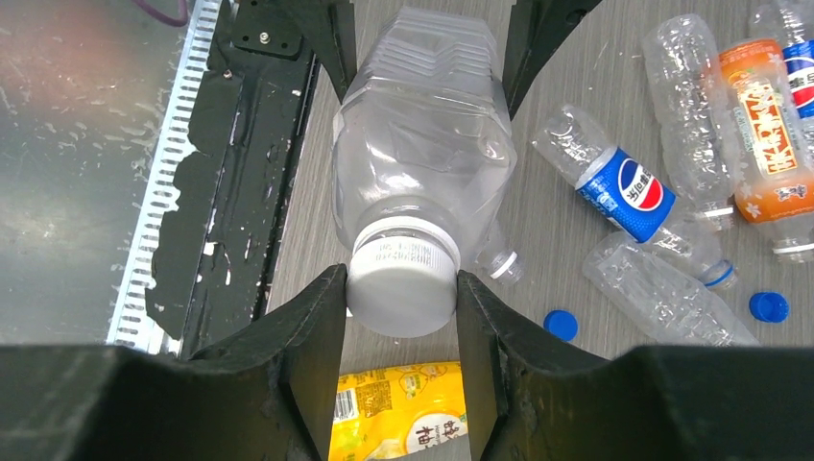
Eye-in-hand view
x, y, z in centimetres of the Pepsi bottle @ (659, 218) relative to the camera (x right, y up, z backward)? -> [23.1, 1.2, -37.9]
